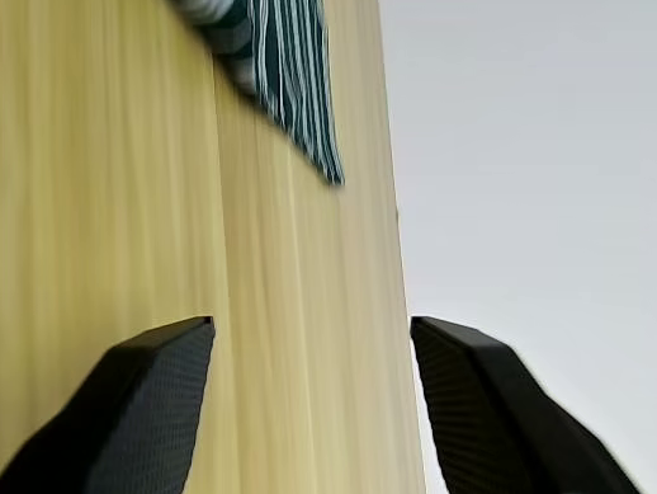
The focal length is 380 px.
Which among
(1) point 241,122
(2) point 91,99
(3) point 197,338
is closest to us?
(3) point 197,338

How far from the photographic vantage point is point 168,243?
0.455 feet

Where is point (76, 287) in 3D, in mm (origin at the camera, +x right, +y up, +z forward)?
(-68, -11, 102)

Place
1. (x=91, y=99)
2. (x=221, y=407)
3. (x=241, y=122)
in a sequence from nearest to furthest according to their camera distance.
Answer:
1. (x=91, y=99)
2. (x=221, y=407)
3. (x=241, y=122)

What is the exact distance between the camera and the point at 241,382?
170 millimetres

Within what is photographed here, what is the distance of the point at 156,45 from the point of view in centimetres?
15.0

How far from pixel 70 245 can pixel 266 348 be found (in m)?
0.117

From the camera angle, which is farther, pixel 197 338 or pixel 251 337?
pixel 251 337

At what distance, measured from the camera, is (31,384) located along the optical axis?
86 mm

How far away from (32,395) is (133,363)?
43mm

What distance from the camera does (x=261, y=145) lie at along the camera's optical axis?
0.226m

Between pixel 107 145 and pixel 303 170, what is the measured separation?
0.581 ft

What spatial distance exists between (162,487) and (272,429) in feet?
0.428

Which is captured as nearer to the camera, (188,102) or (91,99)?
(91,99)

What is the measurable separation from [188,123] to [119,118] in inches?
1.48

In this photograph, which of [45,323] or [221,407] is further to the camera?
[221,407]

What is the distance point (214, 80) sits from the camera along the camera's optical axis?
0.614ft

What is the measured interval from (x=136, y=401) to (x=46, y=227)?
6.3 cm

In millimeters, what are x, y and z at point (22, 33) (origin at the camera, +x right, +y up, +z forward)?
(-77, 54, 100)

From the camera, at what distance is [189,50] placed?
0.171 meters

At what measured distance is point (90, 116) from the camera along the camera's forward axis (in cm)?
11.7

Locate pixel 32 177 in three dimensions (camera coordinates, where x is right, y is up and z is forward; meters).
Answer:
(-0.074, 0.017, 0.096)

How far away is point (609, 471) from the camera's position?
0.169 feet
